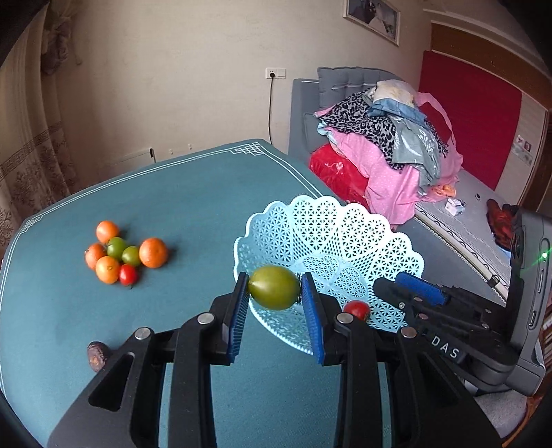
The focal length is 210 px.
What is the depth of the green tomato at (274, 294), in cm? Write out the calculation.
True size ≈ 2.6 cm
Opposite edges: (274, 265), (274, 311)
Size in pixels = 311 - 265 = 46 px
Depth = focal length · true size / size in pixels = 210 · 2.6 / 46 = 11.9 cm
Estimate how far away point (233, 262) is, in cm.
26.9
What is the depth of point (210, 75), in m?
1.108
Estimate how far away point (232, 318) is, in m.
0.079
